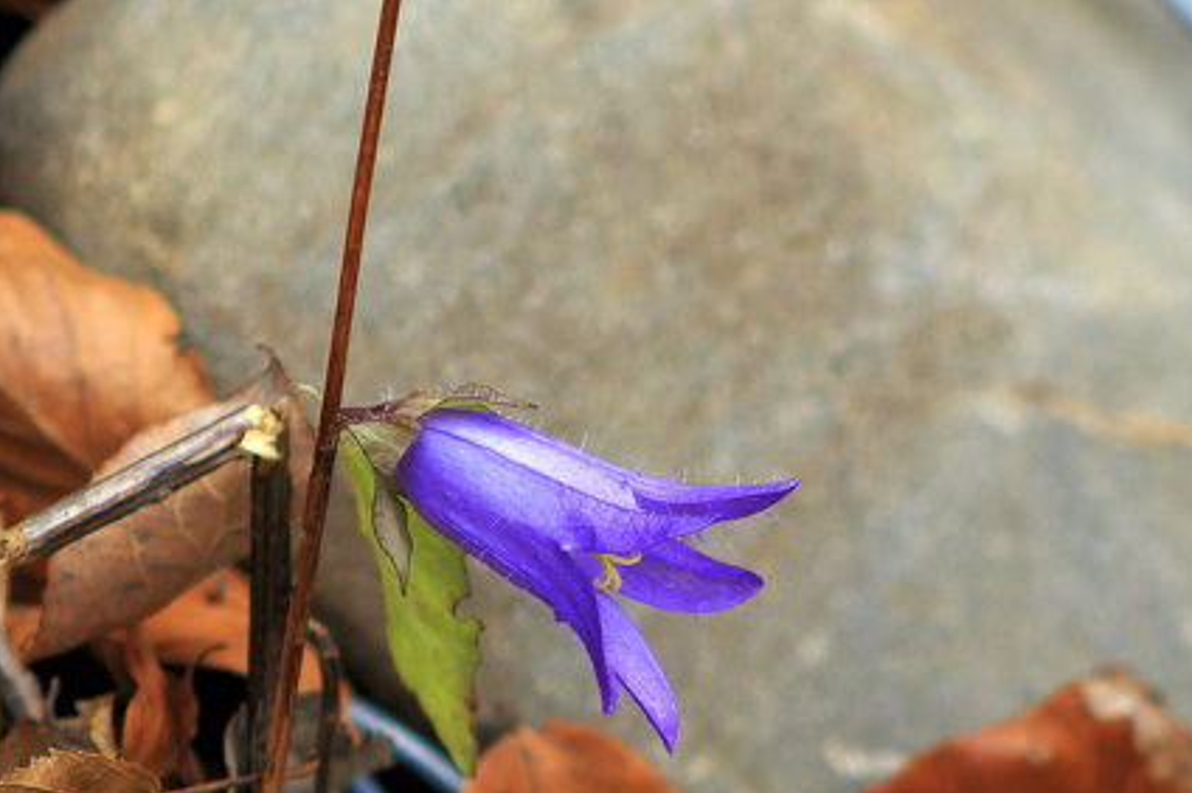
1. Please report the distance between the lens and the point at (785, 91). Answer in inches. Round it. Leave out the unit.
13
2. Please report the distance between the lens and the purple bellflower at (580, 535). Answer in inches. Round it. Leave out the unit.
9
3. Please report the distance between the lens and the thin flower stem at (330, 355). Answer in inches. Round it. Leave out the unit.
10
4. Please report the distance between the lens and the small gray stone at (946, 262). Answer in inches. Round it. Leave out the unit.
13
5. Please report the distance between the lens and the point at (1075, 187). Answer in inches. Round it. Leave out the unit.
14
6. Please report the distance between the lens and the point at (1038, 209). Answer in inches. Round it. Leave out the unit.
13
